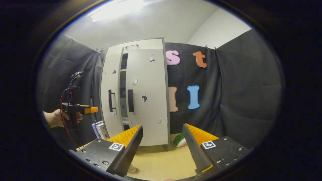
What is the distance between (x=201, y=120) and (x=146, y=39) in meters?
1.196

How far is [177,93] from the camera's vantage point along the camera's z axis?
88.1cm

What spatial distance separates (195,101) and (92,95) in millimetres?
1219

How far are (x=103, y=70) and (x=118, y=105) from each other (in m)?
0.353

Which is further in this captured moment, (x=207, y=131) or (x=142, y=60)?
(x=207, y=131)

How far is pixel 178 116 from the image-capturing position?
907mm

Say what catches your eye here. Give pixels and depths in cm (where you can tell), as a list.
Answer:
- cabinet (141, 50): 50.9 cm
- table (161, 163)

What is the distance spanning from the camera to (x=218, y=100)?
0.895m

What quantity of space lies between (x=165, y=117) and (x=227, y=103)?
0.874 metres

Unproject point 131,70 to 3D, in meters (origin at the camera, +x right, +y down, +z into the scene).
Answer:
(-0.203, -0.168, 0.492)

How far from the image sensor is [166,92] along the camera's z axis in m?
0.514

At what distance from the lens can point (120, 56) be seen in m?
0.413

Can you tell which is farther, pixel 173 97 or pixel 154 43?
pixel 173 97

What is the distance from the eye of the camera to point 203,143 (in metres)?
0.067

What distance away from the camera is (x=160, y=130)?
1.626 ft

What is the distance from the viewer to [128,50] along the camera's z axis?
0.525 meters

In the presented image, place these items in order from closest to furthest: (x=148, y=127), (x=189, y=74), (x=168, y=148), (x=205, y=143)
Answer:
(x=205, y=143), (x=148, y=127), (x=168, y=148), (x=189, y=74)

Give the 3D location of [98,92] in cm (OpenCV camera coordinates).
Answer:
(-69.9, 0.6, 70.1)
